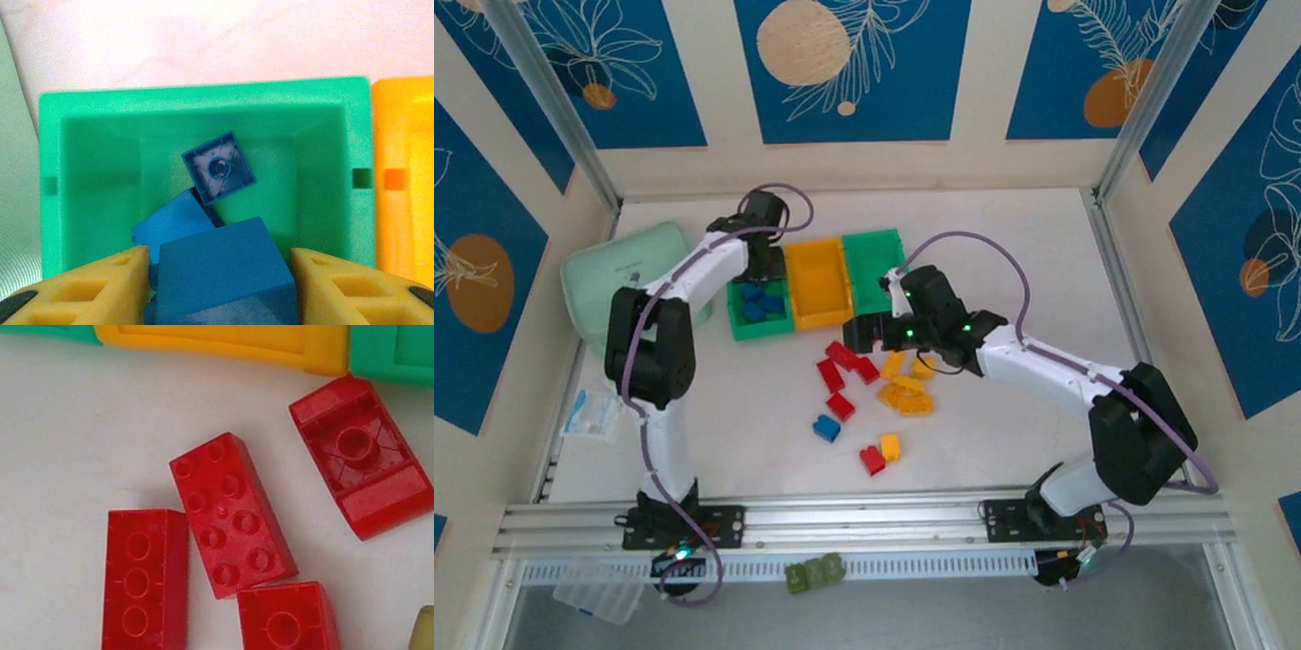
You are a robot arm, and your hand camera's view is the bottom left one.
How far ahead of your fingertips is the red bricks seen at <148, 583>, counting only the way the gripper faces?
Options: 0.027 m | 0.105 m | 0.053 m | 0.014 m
0.105 m
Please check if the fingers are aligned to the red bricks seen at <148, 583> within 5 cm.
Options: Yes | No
No
